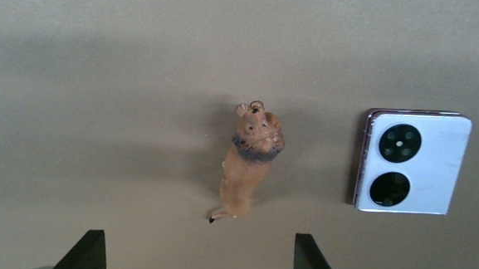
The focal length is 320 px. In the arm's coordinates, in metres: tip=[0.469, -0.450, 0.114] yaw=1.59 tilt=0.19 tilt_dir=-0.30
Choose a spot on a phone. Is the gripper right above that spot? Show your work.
Phone: pixel (413, 148)
Where the gripper would land: (216, 167)
Gap right in the image ≈ 0.151 m
Gap up in the image ≈ 0.024 m
Image right, in the arm's axes = (cos(yaw), sin(yaw)) = (cos(1.59), sin(1.59)) = (-0.019, 1.000)
Image up, in the arm's axes = (-sin(yaw), cos(yaw)) = (-1.000, -0.019)
Move = gap right * image right + gap up * image up = 0.151 * (-0.019, 1.000) + 0.024 * (-1.000, -0.019) = (-0.027, 0.151) m
Goal = tip + move = (0.469, -0.450) + (-0.027, 0.151) = (0.442, -0.299) m
Length of the move = sqrt((-0.027)^2 + 0.151^2) = 0.153 m
Lined up (within 0.02 m)? 0.153 >= 0.02, so no
